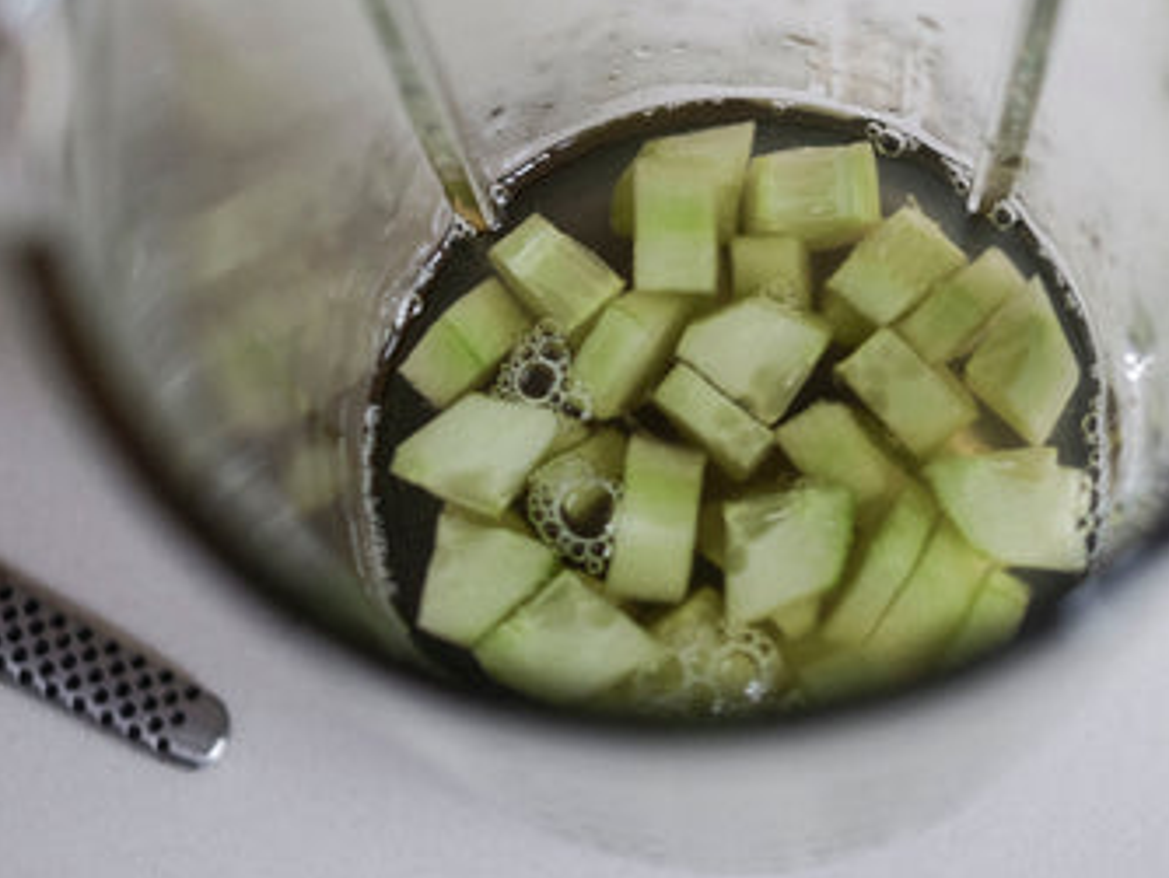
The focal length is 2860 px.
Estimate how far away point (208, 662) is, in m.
0.47
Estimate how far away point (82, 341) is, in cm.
35.3
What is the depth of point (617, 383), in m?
0.46
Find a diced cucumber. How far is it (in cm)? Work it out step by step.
Location: (565, 641)
Edge pixels: (474, 648), (656, 638)
Size in pixels = √((656 - 474)² + (648 - 638)²) = 182 px
Actual size ≈ 2.7 cm
Depth = focal length × actual size / size in pixels = 2860 × 2.7 / 182 = 42.4 cm
